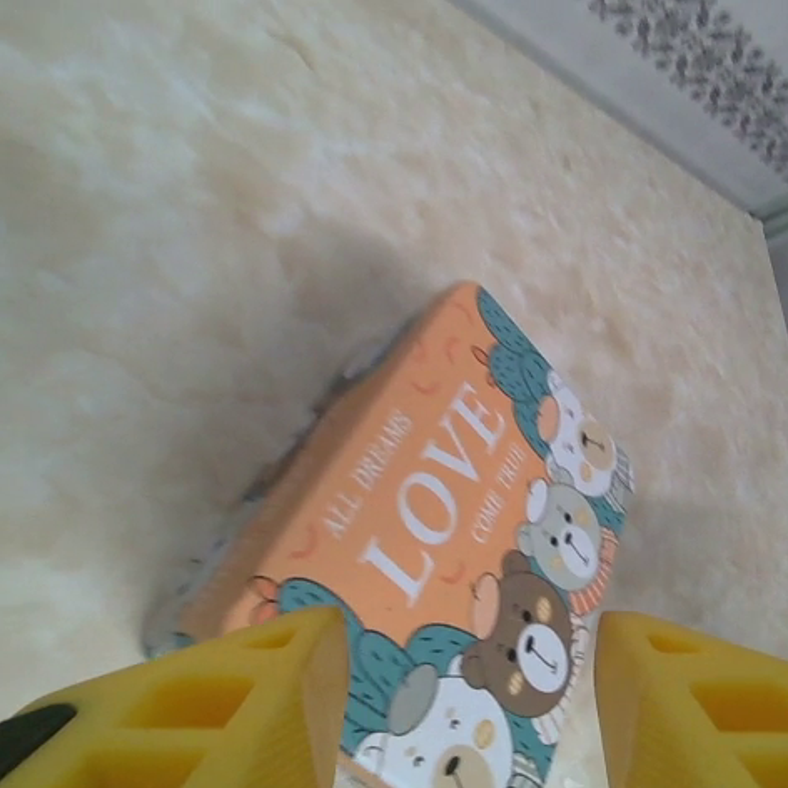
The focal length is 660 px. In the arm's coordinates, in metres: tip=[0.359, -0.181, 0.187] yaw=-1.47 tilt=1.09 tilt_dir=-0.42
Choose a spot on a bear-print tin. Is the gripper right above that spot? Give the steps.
Bear-print tin: at (446, 506)
Spot straight below the gripper: (98, 667)
Offset right in the picture ≈ 0.079 m
Offset up in the picture ≈ 0.053 m
Picture right, in the arm's axes = (cos(yaw), sin(yaw)) = (cos(-1.47), sin(-1.47)) = (0.101, -0.995)
Picture up, in the arm's axes = (-sin(yaw), cos(yaw)) = (0.995, 0.101)
Move = offset right × picture right + offset up × picture up = 0.079 × (0.101, -0.995) + 0.053 × (0.995, 0.101) = (0.061, -0.073) m
New position = tip + move = (0.359, -0.181) + (0.061, -0.073) = (0.420, -0.254) m
Distance to move = √(0.061² + (-0.073)²) = 0.095 m
Lined up (within 0.02 m)? 0.095 ≥ 0.02, so no
